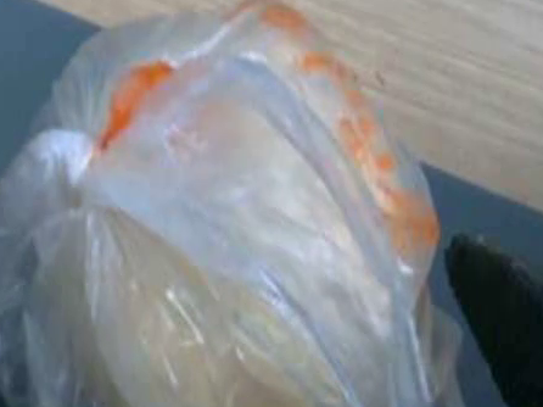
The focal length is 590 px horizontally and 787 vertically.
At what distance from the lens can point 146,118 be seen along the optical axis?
8.8cm

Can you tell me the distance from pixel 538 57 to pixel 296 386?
0.18 meters

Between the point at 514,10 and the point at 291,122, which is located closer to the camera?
the point at 291,122

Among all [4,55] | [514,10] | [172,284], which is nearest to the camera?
[172,284]

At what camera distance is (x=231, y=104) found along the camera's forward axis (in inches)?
3.41

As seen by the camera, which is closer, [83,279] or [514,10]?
[83,279]

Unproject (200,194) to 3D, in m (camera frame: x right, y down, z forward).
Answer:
(-0.010, -0.001, 0.083)

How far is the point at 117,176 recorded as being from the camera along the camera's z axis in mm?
85

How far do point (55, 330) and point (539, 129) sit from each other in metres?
0.17

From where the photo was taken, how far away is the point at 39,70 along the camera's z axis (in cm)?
16.2

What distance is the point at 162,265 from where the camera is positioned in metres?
0.08

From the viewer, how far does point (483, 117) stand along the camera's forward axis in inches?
8.01

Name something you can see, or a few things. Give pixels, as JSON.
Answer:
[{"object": "knotted clear plastic bag", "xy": [223, 290]}]

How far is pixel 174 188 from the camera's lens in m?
0.08

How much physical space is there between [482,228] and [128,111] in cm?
11.5

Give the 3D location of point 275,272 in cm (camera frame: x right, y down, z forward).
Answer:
(0.0, 0.7, 8.2)

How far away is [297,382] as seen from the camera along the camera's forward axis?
0.08 metres
